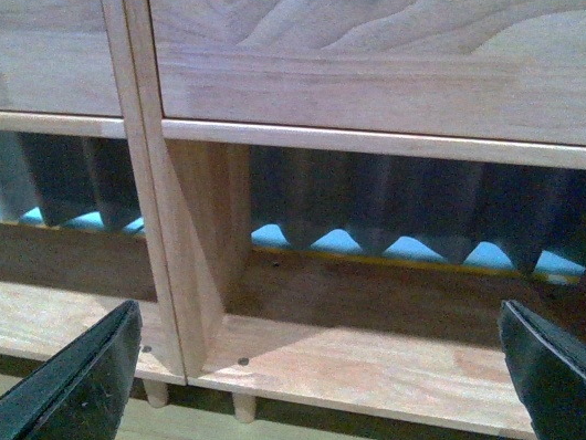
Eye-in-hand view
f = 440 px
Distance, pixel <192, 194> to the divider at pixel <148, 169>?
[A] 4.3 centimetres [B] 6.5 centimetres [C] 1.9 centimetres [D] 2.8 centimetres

B

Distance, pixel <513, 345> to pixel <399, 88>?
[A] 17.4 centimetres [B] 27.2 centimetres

B

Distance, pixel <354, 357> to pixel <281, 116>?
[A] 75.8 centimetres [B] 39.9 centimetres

B

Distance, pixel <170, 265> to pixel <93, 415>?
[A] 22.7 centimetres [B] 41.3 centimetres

B

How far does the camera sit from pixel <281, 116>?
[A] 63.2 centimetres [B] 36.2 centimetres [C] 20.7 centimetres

B

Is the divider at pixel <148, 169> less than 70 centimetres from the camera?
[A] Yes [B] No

A

